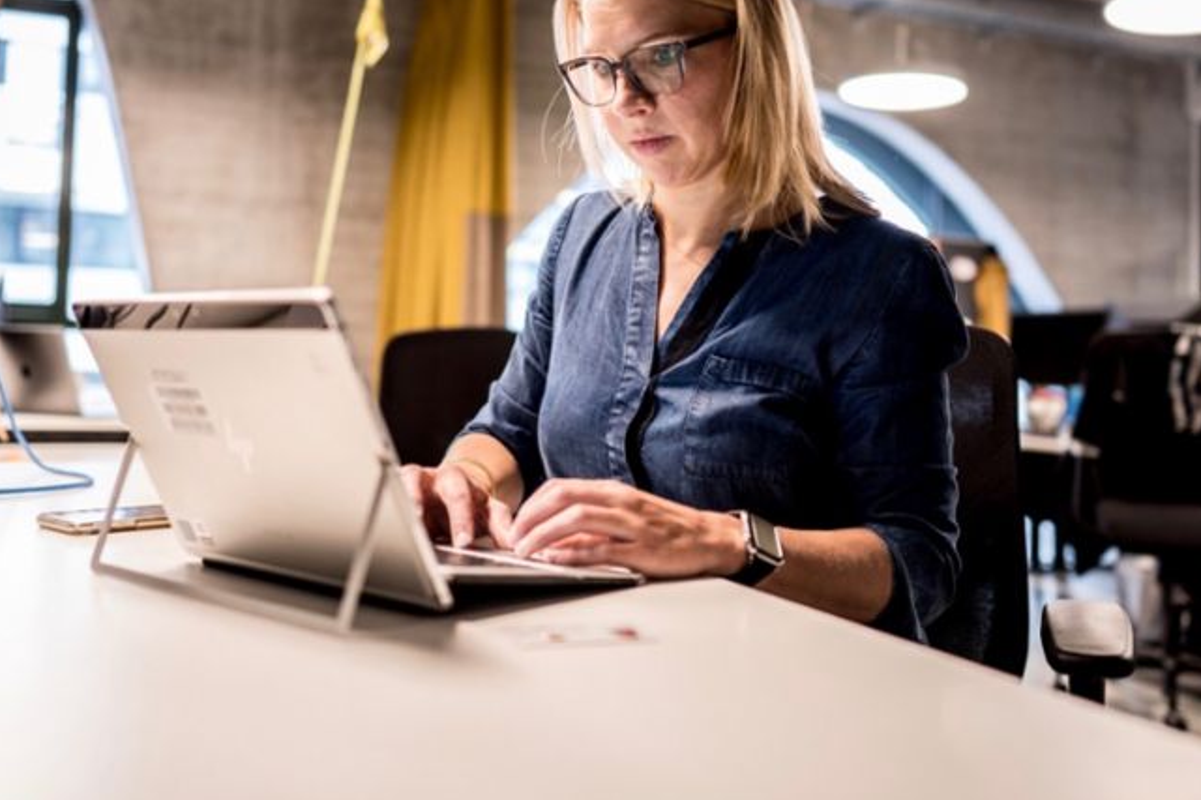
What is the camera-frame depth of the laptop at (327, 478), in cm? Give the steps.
Opposite edges: (76, 305), (638, 581)
Real span parallel to the image plane ≈ 41.9 cm
Span in the image = √((638 − 76)² + (581 − 305)²) = 626 px
Focal length ≈ 1270 px
Distance from the camera = focal length × real span / span in the image = 1270 × 41.9 / 626 = 85.0 cm
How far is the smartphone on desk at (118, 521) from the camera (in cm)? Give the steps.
Opposite edges: (38, 524), (167, 516)
Real span parallel to the image plane ≈ 12.4 cm
Span in the image = √((167 − 38)² + (524 − 516)²) = 129 px
Distance from the camera = focal length × real span / span in the image = 1270 × 12.4 / 129 = 122.1 cm
